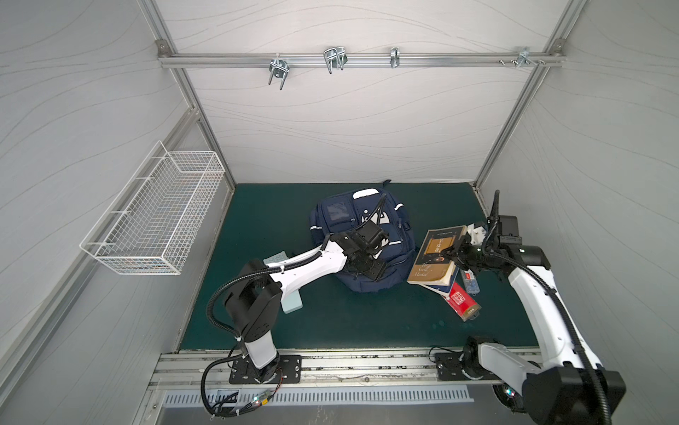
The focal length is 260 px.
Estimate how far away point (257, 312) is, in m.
0.45
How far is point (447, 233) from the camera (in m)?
0.84
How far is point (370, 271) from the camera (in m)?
0.75
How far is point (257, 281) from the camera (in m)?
0.51
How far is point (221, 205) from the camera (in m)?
1.19
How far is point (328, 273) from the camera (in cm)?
58.0
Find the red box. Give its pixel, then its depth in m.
(465, 306), 0.861 m
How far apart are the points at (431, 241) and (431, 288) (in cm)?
17.2
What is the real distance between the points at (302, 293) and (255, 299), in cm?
43.0
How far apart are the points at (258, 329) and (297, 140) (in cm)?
80.0
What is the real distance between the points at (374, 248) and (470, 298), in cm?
43.5
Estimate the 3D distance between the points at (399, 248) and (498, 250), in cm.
41.3
